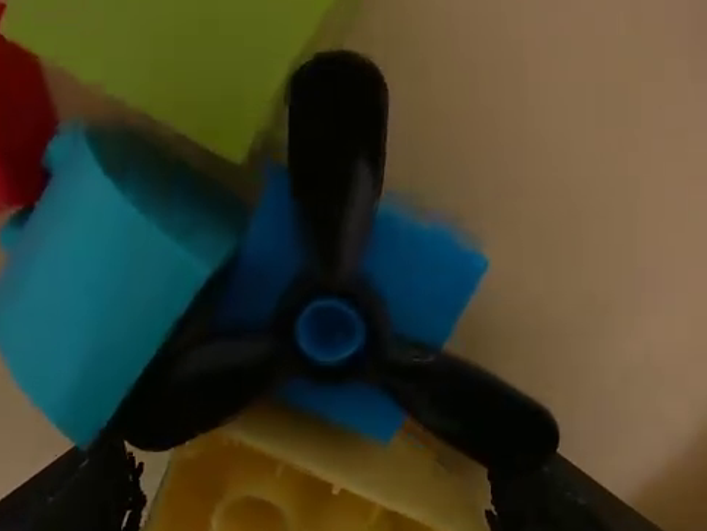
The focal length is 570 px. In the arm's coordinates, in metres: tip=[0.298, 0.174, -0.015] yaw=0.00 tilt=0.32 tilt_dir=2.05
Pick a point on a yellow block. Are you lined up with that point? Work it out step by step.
Yellow block: at (300, 495)
Spot straight below the gripper: (306, 458)
Error right in the picture ≈ 0.001 m
Error up in the picture ≈ 0.001 m
Picture right, in the arm's axes = (cos(yaw), sin(yaw)) = (cos(0.00), sin(0.00)) = (1.000, 0.000)
Picture up, in the arm's axes = (-sin(yaw), cos(yaw)) = (0.000, 1.000)
Move = error right × picture right + error up × picture up = 0.001 × (1.000, 0.000) + 0.001 × (0.000, 1.000) = (0.001, 0.001) m
New position = tip + move = (0.298, 0.174) + (0.001, 0.001) = (0.299, 0.175) m
Distance to move = √(0.001² + 0.001²) = 0.001 m
Lined up (within 0.02 m)? 0.001 < 0.02, so yes
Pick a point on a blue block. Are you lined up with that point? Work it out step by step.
Blue block: at (430, 274)
Spot straight below the gripper: (306, 458)
Error right in the picture ≈ 0.018 m
Error up in the picture ≈ 0.034 m
Picture right, in the arm's axes = (cos(yaw), sin(yaw)) = (cos(0.00), sin(0.00)) = (1.000, 0.000)
Picture up, in the arm's axes = (-sin(yaw), cos(yaw)) = (0.000, 1.000)
Move = error right × picture right + error up × picture up = 0.018 × (1.000, 0.000) + 0.034 × (0.000, 1.000) = (0.018, 0.034) m
New position = tip + move = (0.298, 0.174) + (0.018, 0.034) = (0.316, 0.208) m
Distance to move = √(0.018² + 0.034²) = 0.038 m
Lined up (within 0.02 m)? 0.038 ≥ 0.02, so no
